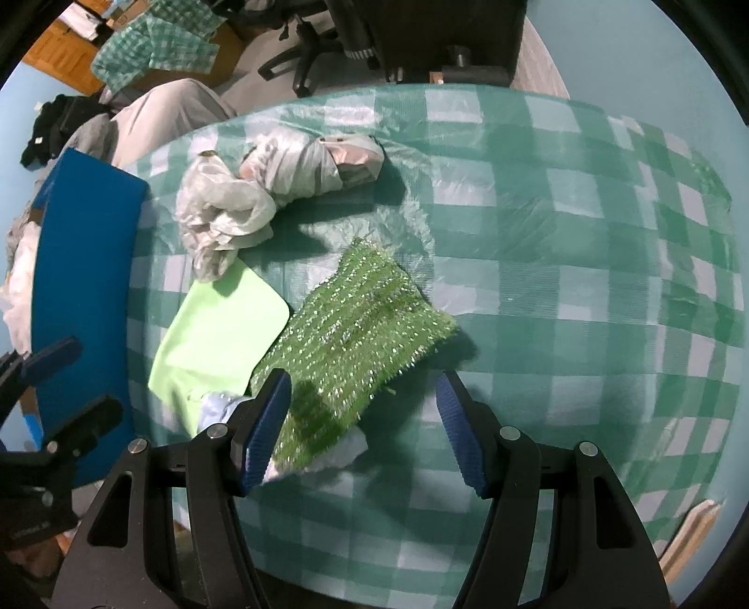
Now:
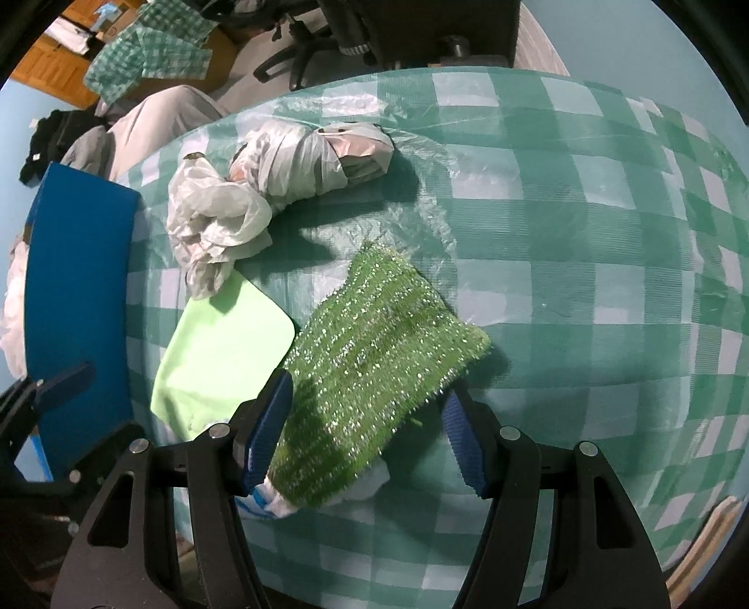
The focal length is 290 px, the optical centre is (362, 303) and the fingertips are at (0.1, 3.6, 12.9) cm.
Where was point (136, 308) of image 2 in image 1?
[140, 292]
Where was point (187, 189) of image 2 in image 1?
[201, 183]
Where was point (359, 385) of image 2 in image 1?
[343, 358]
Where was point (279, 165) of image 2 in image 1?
[285, 168]
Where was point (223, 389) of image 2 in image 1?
[221, 367]
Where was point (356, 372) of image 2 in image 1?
[341, 348]
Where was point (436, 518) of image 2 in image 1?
[411, 493]
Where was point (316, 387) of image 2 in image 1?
[306, 360]
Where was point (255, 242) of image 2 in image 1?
[259, 234]
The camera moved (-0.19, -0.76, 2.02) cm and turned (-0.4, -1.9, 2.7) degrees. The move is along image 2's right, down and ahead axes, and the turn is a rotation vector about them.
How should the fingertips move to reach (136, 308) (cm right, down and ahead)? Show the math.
Same point in image 1: (140, 292)
Lens distortion: significant, but it mostly cancels in the depth
Without the rotation = (140, 292) rotated by (0.4, 1.9, -2.7) degrees = (155, 300)
Disparity in x = 155 − 136 = 19 px
Pixels from centre = 155 − 362 = -207 px
Depth = (focal length × move right − pixels from centre × move ahead) ÷ disparity = (290 × (-0.19) − (-207) × 2.02) ÷ 19 = (-55.1 − (-418.14)) ÷ 19 = 363.04 ÷ 19 = 19.1 cm
Right of the camera ≈ -19.1 cm
Down from the camera ≈ 0.4 cm
From the fingertips = (right, down, depth) − fingertips = (-19.1, 0.4, 19.1) − (0.1, 3.6, 12.9) = (-19.2, -3.2, 6.2) cm
Between the fingers? no
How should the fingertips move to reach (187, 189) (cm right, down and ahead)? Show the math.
Same point in image 1: (201, 183)
Lens distortion: significant, but it mostly cancels in the depth
Without the rotation = (201, 183) rotated by (0.4, 1.9, -2.7) degrees = (208, 190)
Disparity in x = 208 − 187 = 21 px
Pixels from centre = 208 − 362 = -154 px
Depth = (focal length × move right − pixels from centre × move ahead) ÷ disparity = (290 × (-0.19) − (-154) × 2.02) ÷ 21 = (-55.1 − (-311.08)) ÷ 21 = 255.98 ÷ 21 = 12.2 cm
Right of the camera ≈ -9.1 cm
Down from the camera ≈ -5.9 cm
From the fingertips = (right, down, depth) − fingertips = (-9.1, -5.9, 12.2) − (0.1, 3.6, 12.9) = (-9.2, -9.5, -0.7) cm
Between the fingers? no
